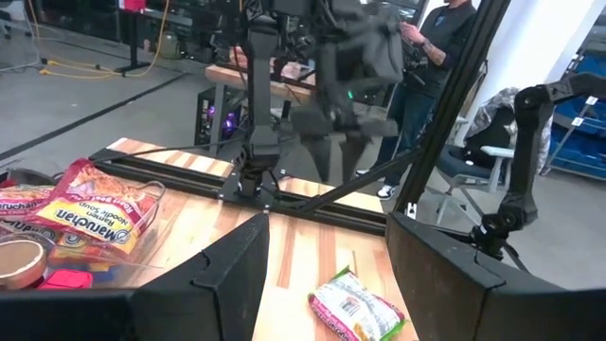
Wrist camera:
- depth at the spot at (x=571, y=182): 439.2 centimetres
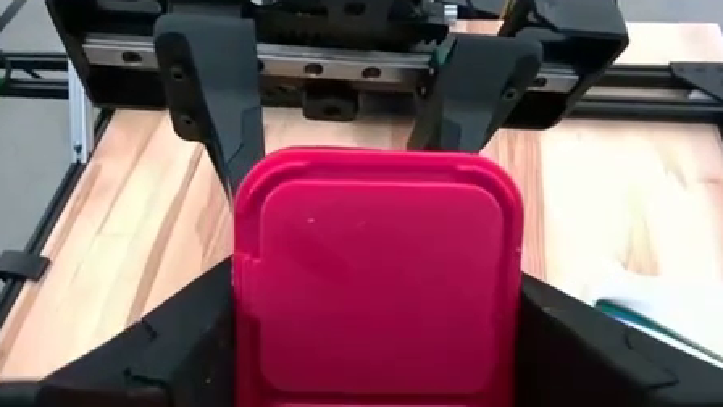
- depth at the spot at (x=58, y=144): 179.4 centimetres
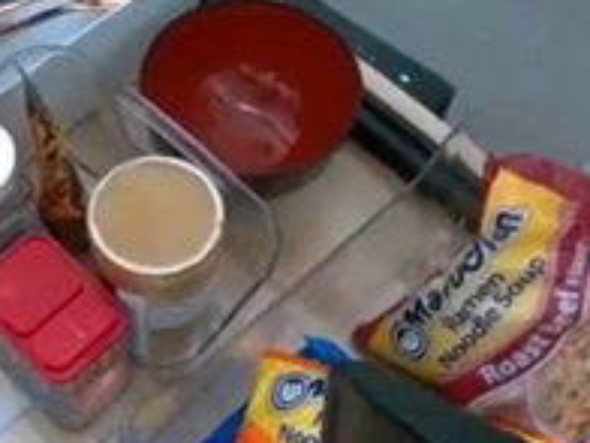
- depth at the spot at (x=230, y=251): 46.7 centimetres
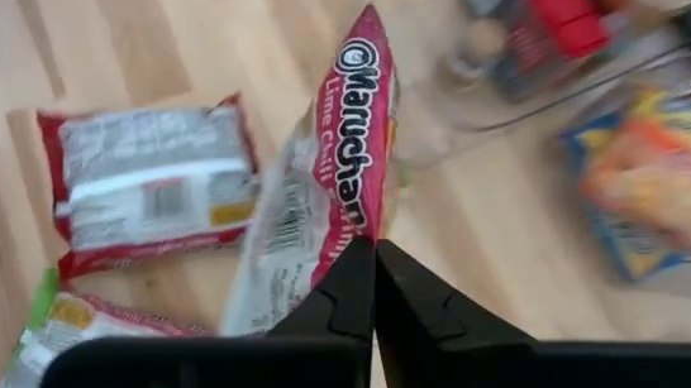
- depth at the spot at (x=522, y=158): 36.5 centimetres
